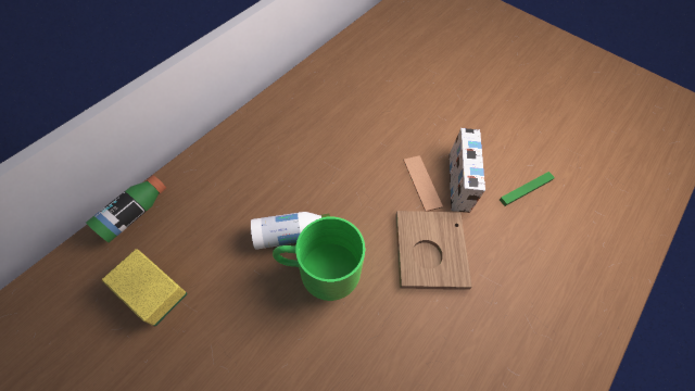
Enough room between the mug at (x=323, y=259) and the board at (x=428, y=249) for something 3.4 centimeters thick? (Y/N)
Y
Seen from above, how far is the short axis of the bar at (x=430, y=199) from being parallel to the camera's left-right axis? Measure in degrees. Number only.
20
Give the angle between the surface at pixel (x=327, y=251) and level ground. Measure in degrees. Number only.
1
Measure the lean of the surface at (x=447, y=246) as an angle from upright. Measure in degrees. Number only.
89
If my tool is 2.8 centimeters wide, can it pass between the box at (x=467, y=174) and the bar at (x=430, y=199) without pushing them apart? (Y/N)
N
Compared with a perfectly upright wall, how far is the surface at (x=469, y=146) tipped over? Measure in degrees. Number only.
90
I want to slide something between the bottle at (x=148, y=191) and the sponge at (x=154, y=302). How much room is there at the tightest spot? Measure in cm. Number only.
5.4
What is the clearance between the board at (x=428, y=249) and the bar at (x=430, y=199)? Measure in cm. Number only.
0.6
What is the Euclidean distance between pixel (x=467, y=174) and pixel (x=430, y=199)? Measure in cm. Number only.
8.4
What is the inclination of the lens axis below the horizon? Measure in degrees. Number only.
60
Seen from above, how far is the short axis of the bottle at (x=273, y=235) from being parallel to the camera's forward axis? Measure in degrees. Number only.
10
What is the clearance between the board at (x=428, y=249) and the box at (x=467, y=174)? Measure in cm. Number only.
0.7
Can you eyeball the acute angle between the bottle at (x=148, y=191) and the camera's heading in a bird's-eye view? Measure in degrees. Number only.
34
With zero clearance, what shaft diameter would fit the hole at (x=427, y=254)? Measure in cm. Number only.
4.7
